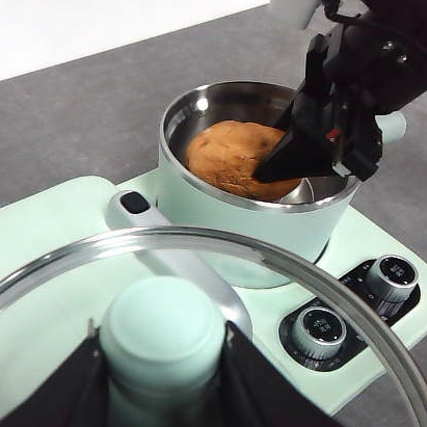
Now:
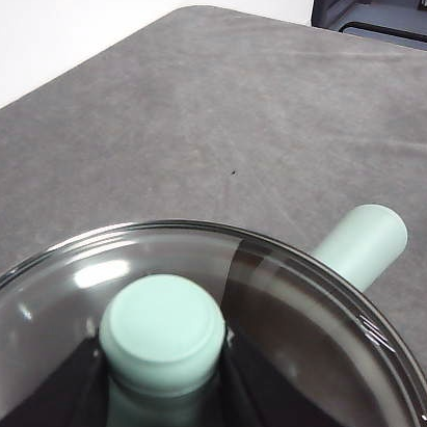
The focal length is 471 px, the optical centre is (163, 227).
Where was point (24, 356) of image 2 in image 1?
[203, 117]
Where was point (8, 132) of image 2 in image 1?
[179, 46]
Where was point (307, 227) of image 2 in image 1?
hidden
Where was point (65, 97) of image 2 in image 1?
[222, 32]
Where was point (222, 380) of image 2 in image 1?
on the gripper
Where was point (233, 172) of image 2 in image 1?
hidden
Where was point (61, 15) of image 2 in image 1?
out of view
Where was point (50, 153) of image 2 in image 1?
[204, 65]
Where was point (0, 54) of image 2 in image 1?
out of view
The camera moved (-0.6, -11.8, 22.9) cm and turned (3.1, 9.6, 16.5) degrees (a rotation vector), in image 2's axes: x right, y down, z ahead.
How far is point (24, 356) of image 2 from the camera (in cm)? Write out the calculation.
In image 1: (203, 117)
Lens distortion: small
Corrected for the turn = (203, 117) rotated by (-3.1, -9.6, -16.5) degrees = (96, 147)
Disparity in y = 147 - 356 = -209 px
Pixels from centre = 147 - 227 = -80 px
Depth = (focal length × move down - pixels from centre × move ahead) / disparity = (471 × (-11.8) - (-80) × 22.9) / (-209) = (-5557.8 - (-1832)) / (-209) = -3725.8 / (-209) = 17.8 cm
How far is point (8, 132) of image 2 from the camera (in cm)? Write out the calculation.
In image 1: (179, 46)
Lens distortion: small
Corrected for the turn = (179, 46) rotated by (-3.1, -9.6, -16.5) degrees = (53, 86)
Disparity in y = 86 - 132 = -46 px
Pixels from centre = 86 - 227 = -141 px
Depth = (focal length × move down - pixels from centre × move ahead) / disparity = (471 × (-11.8) - (-141) × 22.9) / (-46) = (-5557.8 - (-3228.9)) / (-46) = -2328.9 / (-46) = 50.6 cm
